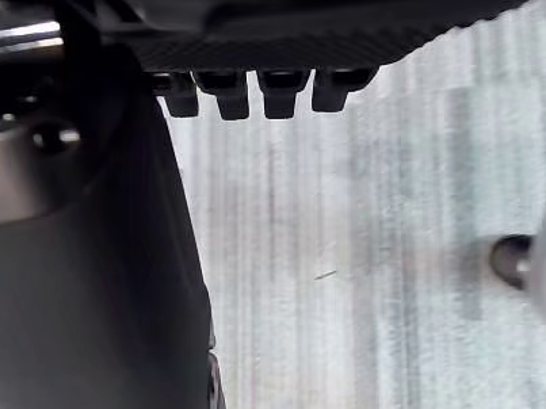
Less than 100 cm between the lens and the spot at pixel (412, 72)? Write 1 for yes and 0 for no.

1

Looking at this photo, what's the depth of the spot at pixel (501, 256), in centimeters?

~53.0 cm

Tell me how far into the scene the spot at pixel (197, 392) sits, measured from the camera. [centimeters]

~6.5 cm

